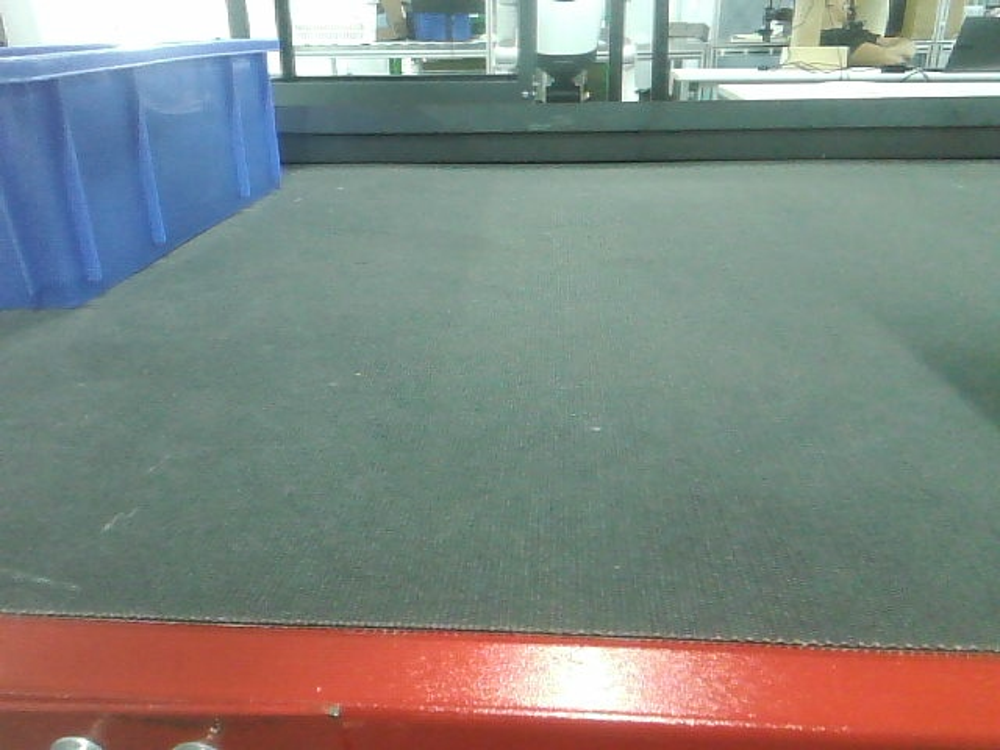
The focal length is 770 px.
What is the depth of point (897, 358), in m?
0.462
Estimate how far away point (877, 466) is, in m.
0.352
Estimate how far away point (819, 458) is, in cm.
36.3
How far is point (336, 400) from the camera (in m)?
0.433
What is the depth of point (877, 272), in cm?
62.1
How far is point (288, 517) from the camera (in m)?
0.327
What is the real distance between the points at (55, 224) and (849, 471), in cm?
52.5
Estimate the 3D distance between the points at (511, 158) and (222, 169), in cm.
42.4
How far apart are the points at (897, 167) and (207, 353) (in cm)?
92.3
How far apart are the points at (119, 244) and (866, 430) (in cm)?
54.8
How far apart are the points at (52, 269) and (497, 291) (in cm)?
32.4
